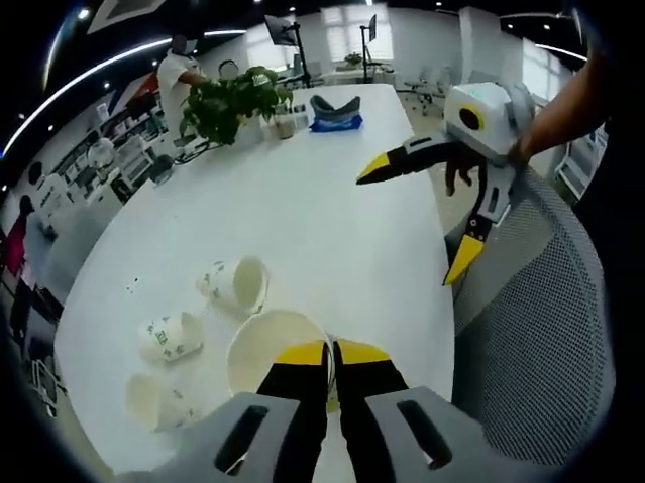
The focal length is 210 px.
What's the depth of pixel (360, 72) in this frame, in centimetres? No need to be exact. Depth: 250 centimetres.
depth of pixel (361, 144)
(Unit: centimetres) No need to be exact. 56 centimetres from the camera.
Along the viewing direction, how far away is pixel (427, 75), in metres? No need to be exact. About 2.95 metres.
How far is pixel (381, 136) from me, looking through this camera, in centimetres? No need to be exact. The depth is 58 centimetres.
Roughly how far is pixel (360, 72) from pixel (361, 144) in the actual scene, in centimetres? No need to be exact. My estimate is 308 centimetres.
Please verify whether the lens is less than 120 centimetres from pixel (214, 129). yes
